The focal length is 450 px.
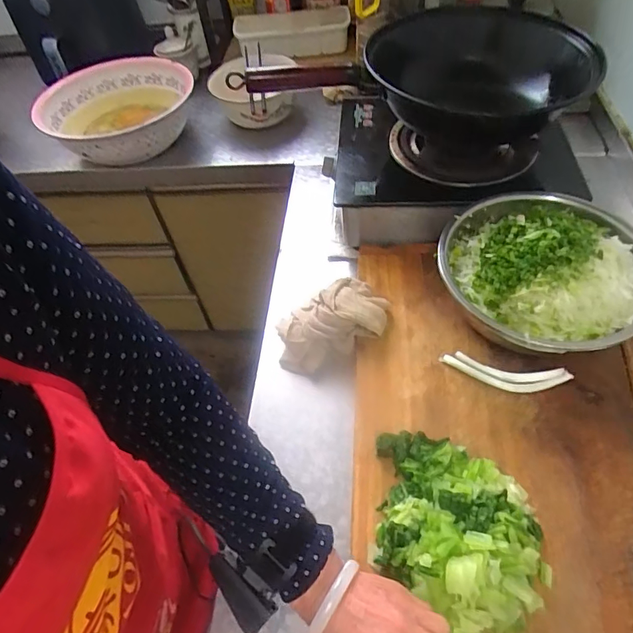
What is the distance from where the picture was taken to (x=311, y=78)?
2.195 feet

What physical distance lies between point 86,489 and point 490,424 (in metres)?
0.451

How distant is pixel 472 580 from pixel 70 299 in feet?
1.284

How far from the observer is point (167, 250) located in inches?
49.13

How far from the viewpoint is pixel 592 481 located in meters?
0.491

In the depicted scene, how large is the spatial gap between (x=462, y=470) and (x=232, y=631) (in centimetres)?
28.7

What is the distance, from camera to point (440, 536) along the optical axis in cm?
42.3

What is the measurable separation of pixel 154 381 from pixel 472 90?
2.210 feet

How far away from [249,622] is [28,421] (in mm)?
282

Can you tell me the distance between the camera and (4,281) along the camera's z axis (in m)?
0.207

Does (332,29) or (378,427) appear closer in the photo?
(378,427)

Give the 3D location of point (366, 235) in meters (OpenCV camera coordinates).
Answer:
(0.081, -0.132, 0.738)

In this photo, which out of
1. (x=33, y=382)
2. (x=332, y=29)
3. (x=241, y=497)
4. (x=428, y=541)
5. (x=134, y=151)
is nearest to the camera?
(x=33, y=382)

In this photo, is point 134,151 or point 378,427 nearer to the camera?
point 378,427

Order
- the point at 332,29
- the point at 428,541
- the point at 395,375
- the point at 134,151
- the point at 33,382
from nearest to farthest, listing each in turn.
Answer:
the point at 33,382, the point at 428,541, the point at 395,375, the point at 134,151, the point at 332,29

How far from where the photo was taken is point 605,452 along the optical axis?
506mm

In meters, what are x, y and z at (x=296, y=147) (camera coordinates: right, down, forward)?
(-0.042, -0.363, 0.976)

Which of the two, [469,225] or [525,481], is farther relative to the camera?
[469,225]

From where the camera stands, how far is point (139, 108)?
1081 mm

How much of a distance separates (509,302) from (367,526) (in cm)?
30.1

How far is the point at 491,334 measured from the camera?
23.34 inches

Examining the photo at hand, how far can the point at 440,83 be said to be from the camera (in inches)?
29.43

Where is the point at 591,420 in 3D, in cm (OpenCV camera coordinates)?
(32.0, 12.1, 53.0)
